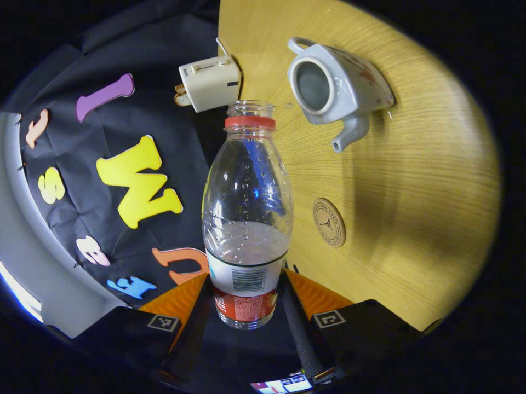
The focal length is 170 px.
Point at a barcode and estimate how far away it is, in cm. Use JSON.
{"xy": [249, 279], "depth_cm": 9.8}
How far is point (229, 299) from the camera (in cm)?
10.8
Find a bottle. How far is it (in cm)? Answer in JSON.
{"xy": [246, 201], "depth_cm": 8.9}
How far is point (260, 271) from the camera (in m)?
0.10
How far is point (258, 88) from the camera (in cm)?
33.6
